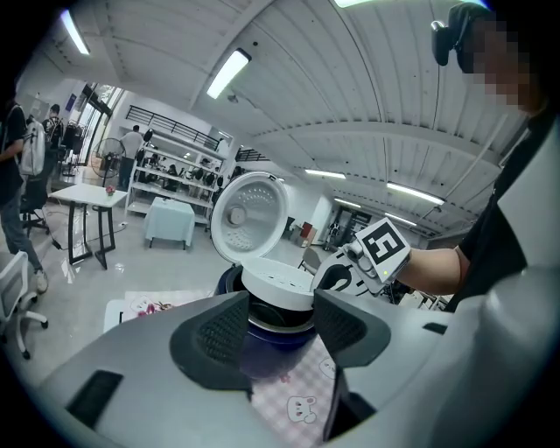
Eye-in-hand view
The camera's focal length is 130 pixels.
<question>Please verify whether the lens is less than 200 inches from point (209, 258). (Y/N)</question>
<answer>Y</answer>
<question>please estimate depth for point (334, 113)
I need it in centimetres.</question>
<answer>The depth is 162.9 centimetres.</answer>
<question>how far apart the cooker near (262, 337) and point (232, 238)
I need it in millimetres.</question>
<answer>It comes to 240 millimetres.</answer>
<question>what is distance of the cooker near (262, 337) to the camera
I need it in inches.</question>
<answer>7.2 inches from the camera.</answer>
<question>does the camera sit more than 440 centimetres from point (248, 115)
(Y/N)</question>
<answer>N</answer>
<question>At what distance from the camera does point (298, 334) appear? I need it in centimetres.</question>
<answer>Around 20.8 centimetres.</answer>
